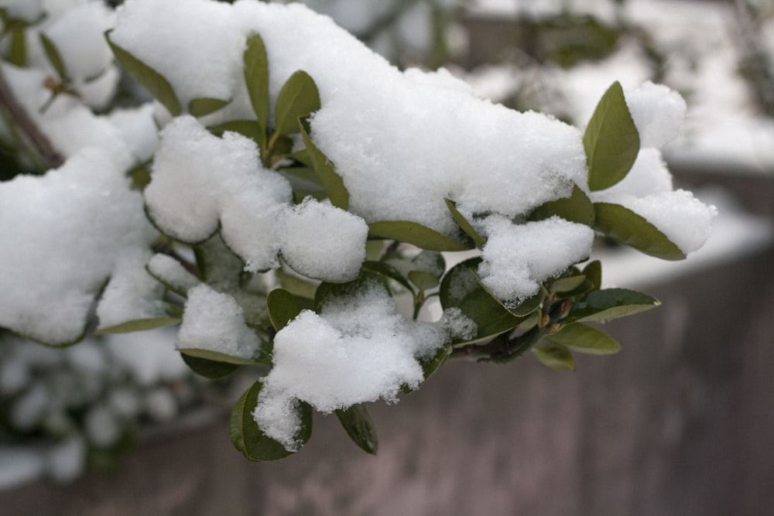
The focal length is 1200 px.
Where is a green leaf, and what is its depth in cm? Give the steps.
Pixel: (258, 82)
Opposite edges: (253, 34), (262, 150)
Size in pixels = √((262 - 253)² + (150 - 34)²) = 116 px
Real size ≈ 4.4 cm
Distance from the camera = focal length · real size / size in pixels = 1200 · 4.4 / 116 = 45.5 cm
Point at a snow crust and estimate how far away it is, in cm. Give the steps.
Pixel: (343, 359)
Opposite edges: (253, 413), (436, 325)
Size in pixels = √((436 - 253)² + (413 - 325)²) = 203 px
Real size ≈ 6.7 cm
Distance from the camera = focal length · real size / size in pixels = 1200 · 6.7 / 203 = 39.6 cm
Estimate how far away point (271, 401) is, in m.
0.40
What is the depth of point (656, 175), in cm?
45.9
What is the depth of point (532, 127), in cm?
43.3
